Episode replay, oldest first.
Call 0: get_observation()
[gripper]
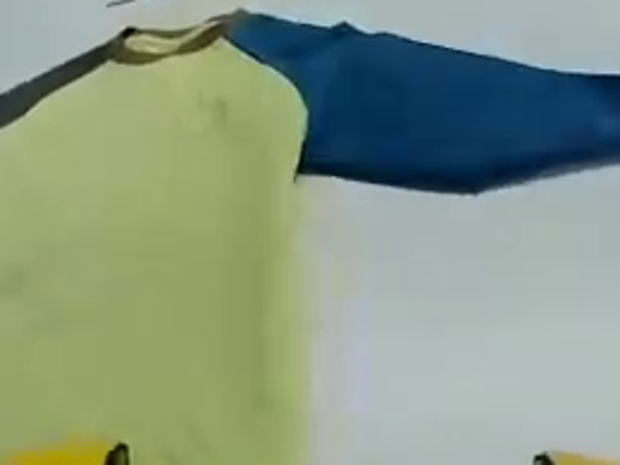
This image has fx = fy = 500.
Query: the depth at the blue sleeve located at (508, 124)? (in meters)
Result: 0.259 metres.
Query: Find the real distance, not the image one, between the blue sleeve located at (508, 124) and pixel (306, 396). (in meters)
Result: 0.181 metres
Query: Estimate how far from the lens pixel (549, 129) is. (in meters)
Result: Depth: 0.249 metres.
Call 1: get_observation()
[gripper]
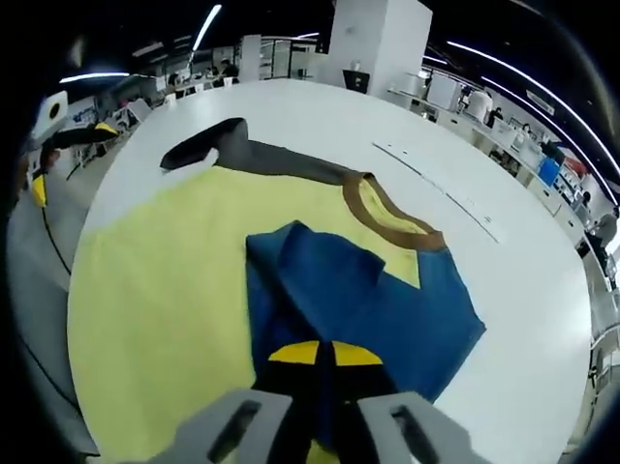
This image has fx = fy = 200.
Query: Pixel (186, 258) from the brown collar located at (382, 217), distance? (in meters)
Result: Straight line: 0.199 metres.
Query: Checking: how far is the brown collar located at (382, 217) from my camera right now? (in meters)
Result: Approximately 0.207 metres.
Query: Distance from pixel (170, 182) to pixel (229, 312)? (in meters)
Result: Roughly 0.238 metres in a straight line.
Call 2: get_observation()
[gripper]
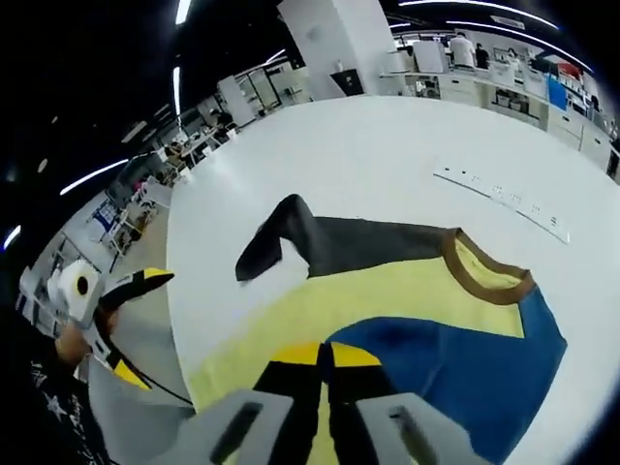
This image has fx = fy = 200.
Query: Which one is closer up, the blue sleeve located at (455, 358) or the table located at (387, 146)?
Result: Should be the blue sleeve.
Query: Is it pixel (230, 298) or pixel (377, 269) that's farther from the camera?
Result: Pixel (230, 298) lies farther out.
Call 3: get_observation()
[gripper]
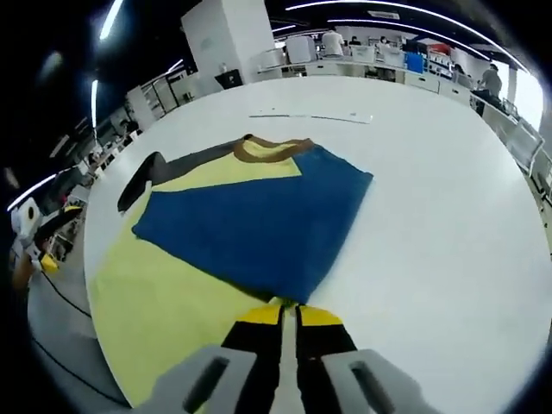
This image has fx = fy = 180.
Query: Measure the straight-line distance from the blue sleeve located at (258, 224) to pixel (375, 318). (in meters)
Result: Roughly 0.132 metres.
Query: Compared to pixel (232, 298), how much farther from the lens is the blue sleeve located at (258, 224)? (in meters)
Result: Roughly 0.038 metres.
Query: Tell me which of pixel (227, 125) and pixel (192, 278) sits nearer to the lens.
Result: Closer: pixel (192, 278)
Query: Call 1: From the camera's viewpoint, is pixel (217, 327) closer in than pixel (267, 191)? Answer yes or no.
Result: yes
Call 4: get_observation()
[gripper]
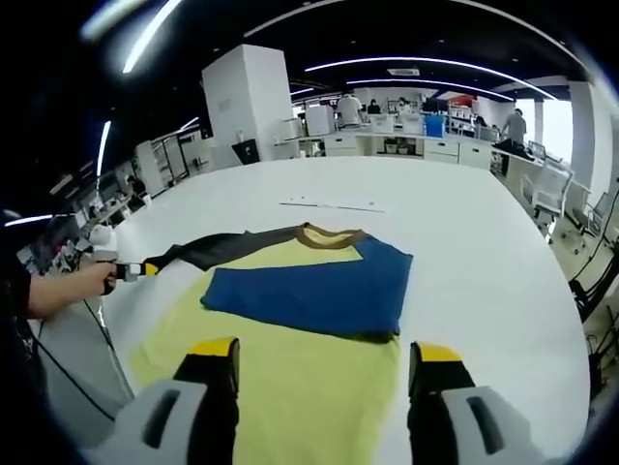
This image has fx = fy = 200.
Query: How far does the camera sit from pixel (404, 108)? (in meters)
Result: Roughly 4.385 metres.
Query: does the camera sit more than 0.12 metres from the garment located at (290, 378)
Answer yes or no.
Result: yes
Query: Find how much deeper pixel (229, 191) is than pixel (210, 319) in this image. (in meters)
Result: About 0.559 metres further away.
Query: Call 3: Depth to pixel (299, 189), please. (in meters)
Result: About 0.194 metres.
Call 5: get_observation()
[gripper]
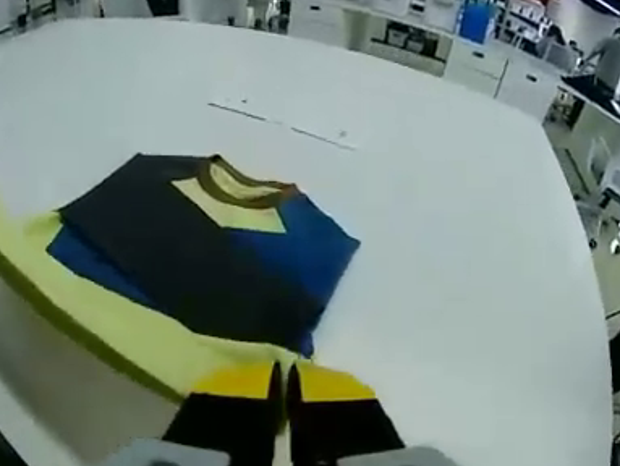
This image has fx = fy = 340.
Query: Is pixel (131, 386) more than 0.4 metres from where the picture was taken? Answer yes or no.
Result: no
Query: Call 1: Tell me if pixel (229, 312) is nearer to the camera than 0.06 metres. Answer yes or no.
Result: no
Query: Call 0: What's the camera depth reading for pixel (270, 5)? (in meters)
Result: The depth is 0.433 metres.
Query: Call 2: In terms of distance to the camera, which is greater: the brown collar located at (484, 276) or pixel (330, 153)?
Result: That's pixel (330, 153).
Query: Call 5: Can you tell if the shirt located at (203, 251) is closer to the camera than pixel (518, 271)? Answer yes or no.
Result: yes
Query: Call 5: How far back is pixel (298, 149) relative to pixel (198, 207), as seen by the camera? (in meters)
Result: Estimated 0.130 metres.
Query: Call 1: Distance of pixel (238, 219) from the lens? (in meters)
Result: About 0.191 metres.
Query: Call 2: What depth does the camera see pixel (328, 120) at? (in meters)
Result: The depth is 0.735 metres.
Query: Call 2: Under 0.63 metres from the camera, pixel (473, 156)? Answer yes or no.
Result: yes
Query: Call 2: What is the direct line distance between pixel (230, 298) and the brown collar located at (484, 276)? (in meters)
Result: ~0.366 metres
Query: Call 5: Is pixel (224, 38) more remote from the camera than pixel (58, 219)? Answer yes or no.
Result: yes
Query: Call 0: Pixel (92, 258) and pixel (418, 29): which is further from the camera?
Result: Probably pixel (418, 29).
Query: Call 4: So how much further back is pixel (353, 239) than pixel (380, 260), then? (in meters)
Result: Pixel (353, 239) sits 0.051 metres further back.
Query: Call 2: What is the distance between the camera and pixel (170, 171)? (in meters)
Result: 4.278 metres, roughly.
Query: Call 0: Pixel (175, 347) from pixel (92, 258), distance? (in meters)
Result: Around 0.085 metres.
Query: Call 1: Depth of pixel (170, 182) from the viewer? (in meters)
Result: It's about 0.233 metres away.
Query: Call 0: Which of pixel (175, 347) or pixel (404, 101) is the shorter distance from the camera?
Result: Pretty sure it's pixel (175, 347).
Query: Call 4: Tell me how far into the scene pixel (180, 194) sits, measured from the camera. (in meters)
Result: Somewhere near 1.109 metres.
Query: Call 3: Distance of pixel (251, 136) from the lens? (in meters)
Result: Looks like 0.303 metres.
